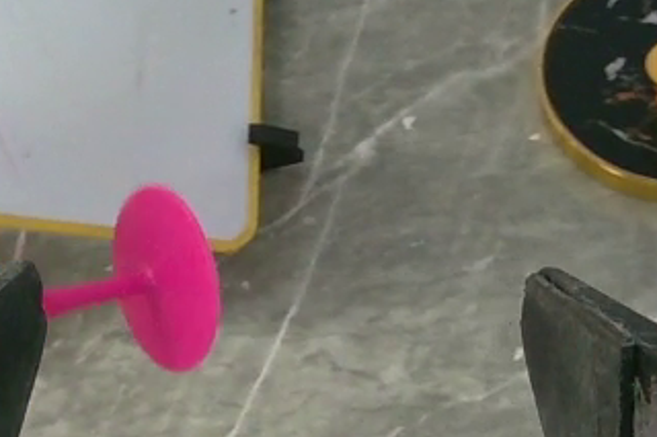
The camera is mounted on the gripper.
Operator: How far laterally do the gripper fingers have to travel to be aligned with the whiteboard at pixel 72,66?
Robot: 13.9 centimeters left
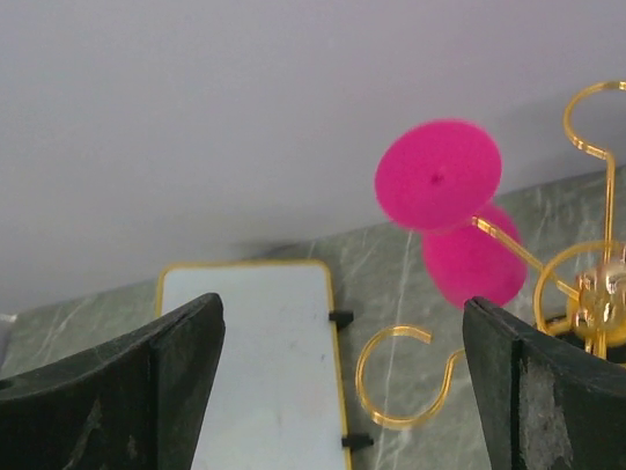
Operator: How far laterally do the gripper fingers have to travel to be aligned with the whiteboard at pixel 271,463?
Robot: 9.1 centimeters left
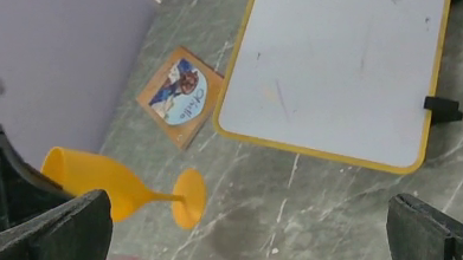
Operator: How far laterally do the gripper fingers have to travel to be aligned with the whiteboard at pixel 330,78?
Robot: 6.7 centimeters right
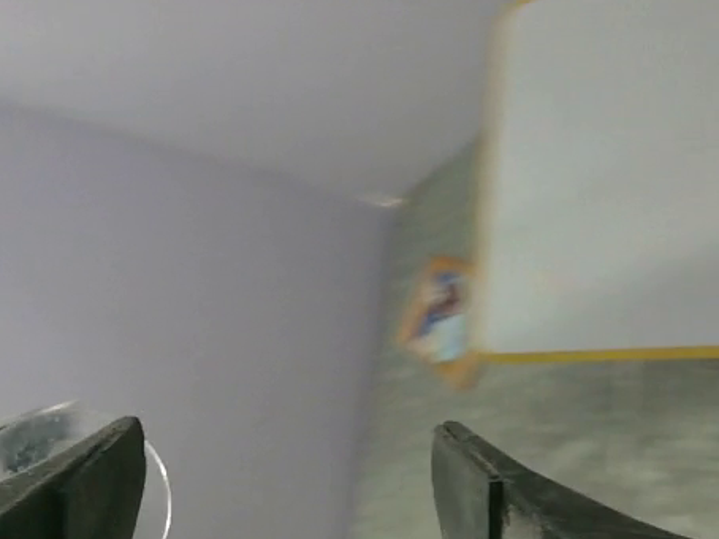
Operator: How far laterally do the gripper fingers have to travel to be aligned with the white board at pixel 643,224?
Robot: 20.6 centimeters right
